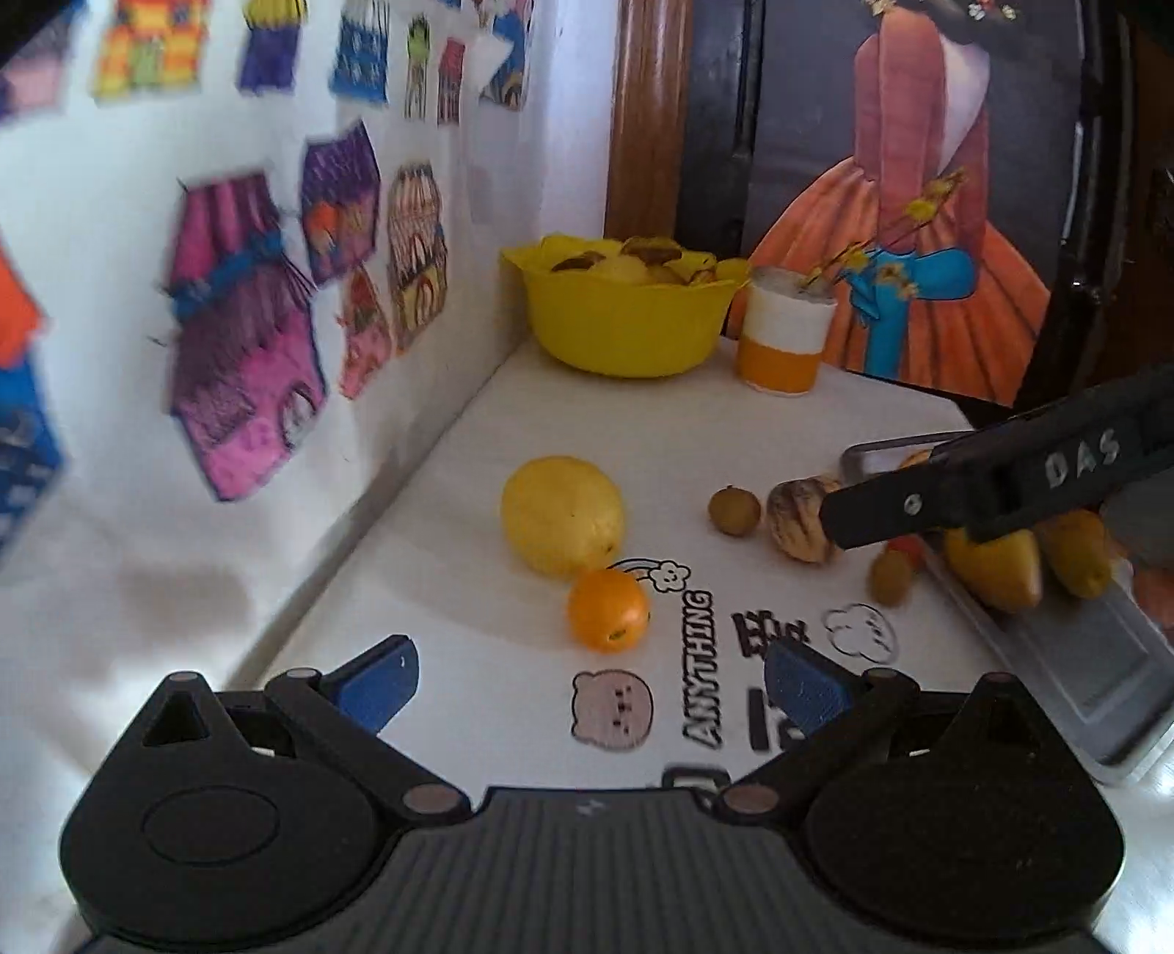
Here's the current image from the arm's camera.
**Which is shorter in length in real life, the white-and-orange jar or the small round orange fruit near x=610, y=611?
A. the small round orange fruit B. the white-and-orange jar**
A

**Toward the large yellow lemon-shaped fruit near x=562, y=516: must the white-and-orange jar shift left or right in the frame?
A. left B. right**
A

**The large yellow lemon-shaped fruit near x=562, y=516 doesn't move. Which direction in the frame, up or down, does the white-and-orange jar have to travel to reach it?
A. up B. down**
B

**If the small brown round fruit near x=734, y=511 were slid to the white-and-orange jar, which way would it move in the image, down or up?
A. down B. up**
B

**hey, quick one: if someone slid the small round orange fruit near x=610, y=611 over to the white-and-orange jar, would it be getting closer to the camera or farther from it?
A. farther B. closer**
A

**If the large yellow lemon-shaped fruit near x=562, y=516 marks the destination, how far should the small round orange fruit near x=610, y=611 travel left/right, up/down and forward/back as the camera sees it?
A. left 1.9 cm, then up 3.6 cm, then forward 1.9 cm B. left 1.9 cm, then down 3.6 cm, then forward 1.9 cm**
A

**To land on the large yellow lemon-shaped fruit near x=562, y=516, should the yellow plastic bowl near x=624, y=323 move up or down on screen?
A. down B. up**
A

